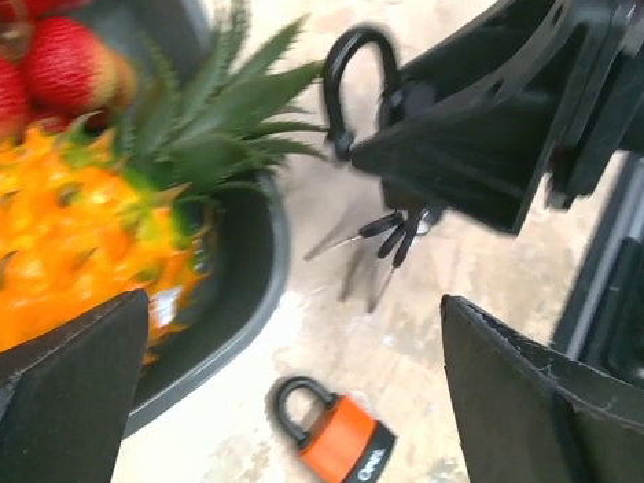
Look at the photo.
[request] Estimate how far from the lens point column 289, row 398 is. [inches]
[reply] 12.1 in
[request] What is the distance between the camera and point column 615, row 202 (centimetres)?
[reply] 49.4 cm
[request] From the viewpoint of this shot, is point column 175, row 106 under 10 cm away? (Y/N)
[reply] N
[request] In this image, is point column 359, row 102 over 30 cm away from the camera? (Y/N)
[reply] Y
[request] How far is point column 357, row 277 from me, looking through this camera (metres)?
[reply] 0.343 m
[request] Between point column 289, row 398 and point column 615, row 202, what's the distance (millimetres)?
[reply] 369 mm
